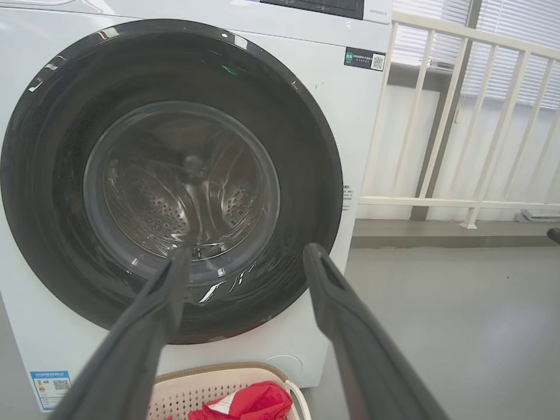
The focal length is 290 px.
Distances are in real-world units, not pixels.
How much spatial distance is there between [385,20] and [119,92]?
1.308 feet

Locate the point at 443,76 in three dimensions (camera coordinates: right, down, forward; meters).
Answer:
(0.876, -0.713, 1.603)

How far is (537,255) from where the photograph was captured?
166.7 centimetres

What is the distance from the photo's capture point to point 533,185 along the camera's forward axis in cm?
193.9

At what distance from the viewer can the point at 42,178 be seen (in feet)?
1.190

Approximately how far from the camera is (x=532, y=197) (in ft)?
6.496

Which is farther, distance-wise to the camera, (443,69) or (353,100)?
(443,69)

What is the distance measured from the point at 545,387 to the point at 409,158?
4.119 feet

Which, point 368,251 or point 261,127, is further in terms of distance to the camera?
point 368,251

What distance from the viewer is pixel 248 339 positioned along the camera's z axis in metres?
0.561

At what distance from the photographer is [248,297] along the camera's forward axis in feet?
1.589

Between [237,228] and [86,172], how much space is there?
0.254 meters

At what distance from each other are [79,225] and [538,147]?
2.441 meters

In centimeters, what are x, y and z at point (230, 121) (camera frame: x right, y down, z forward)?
(-7.1, -12.8, 42.0)

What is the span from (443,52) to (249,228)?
1616 millimetres

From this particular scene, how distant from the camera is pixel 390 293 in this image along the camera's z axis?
113.7 cm

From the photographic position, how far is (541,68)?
5.472 feet

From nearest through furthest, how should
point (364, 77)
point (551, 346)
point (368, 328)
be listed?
1. point (368, 328)
2. point (364, 77)
3. point (551, 346)

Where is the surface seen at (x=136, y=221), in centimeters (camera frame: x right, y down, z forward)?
(-24.7, 2.0, 47.4)

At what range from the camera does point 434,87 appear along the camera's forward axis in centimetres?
162.3

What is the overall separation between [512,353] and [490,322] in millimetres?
144

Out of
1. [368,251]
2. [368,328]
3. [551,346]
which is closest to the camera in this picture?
[368,328]

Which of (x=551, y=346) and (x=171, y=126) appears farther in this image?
(x=551, y=346)
